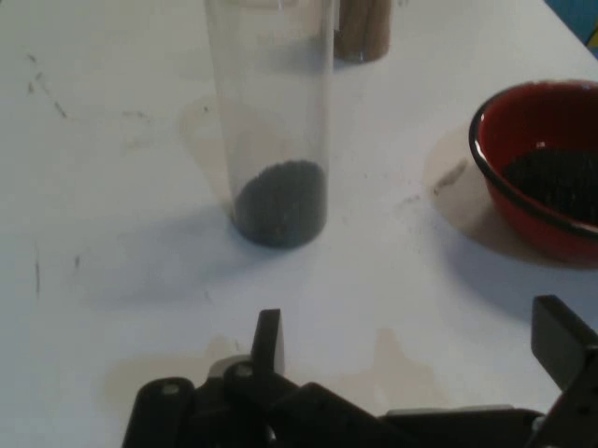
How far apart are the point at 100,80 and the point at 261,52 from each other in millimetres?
287

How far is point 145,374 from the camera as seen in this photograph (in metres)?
0.30

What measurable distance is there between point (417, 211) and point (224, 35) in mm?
187

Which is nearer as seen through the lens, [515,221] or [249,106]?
[249,106]

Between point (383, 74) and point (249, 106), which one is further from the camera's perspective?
point (383, 74)

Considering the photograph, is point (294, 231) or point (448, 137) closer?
point (294, 231)

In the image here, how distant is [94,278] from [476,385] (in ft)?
0.74

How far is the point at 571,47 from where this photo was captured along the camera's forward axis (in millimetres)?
552

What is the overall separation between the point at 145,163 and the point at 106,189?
1.42 inches

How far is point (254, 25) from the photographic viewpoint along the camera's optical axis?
0.838ft

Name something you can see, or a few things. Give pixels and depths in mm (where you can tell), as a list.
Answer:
- red bowl [542,173]: 375 mm
- clear jar [272,121]

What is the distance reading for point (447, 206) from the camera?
392mm

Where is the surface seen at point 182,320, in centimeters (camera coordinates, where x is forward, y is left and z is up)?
(32.3, 6.8, -5.6)

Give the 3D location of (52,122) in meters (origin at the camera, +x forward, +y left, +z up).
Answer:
(0.455, 0.199, 0.080)

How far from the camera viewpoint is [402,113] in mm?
471

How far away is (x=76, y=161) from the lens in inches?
16.60

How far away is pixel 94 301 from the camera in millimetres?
332

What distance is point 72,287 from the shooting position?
0.34 m
